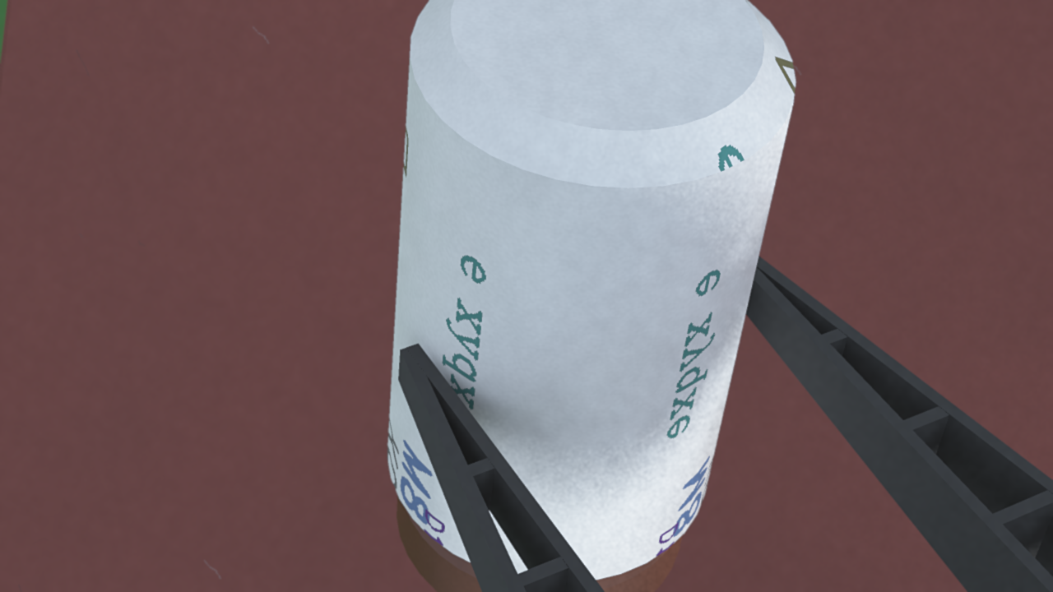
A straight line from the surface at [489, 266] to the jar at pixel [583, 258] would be 16 millimetres long.
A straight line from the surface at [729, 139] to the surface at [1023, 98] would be 383 millimetres long.
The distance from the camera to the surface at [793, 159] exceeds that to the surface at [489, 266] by 342 millimetres.
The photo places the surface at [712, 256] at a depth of 322 millimetres.
